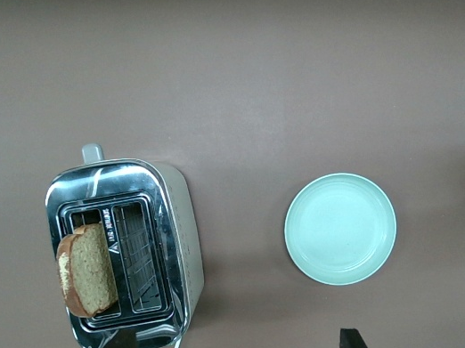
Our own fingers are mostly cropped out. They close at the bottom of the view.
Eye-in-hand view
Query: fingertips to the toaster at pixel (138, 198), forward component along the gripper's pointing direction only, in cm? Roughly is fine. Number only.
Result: 26
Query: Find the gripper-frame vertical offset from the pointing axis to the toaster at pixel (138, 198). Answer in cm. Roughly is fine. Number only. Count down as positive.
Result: -5
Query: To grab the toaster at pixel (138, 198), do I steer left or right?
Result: left
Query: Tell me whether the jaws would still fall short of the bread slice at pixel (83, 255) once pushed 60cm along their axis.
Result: No
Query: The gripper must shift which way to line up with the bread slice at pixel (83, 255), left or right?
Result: left
